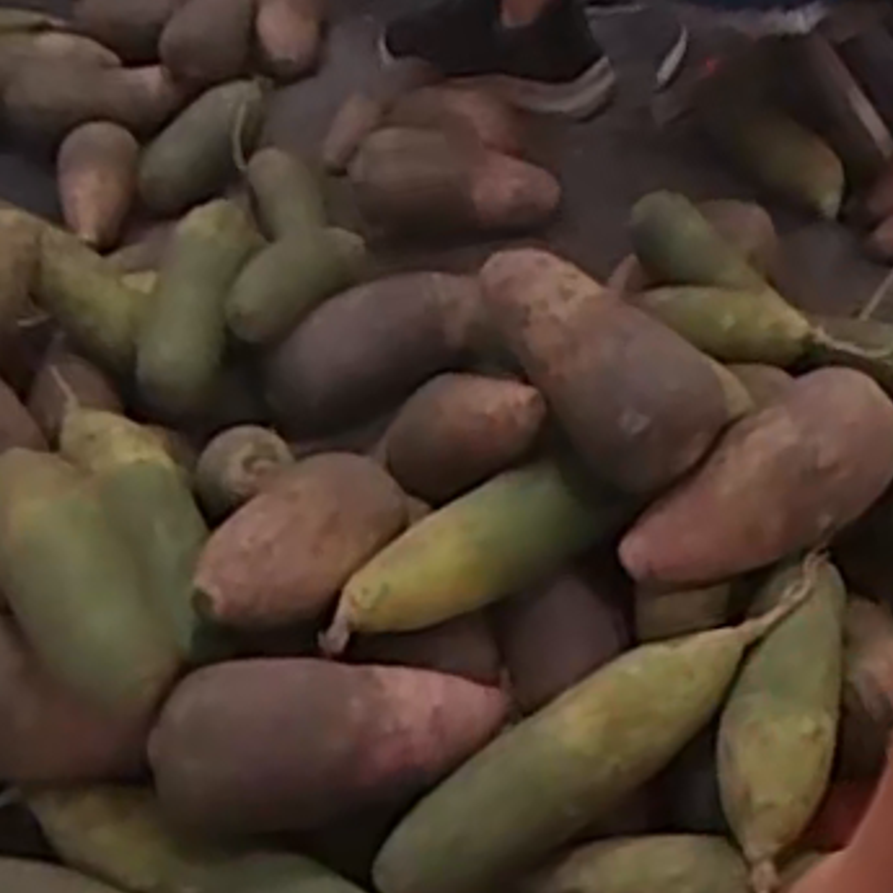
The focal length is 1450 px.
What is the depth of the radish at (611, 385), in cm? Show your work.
Edge pixels: (479, 273), (711, 447)
True size ~ 15.4 cm
Size in the image = sqrt((711 - 479)**2 + (447 - 273)**2) = 290 px
Depth = focal length * true size / size in the image = 1450 * 15.4 / 290 = 77.0 cm
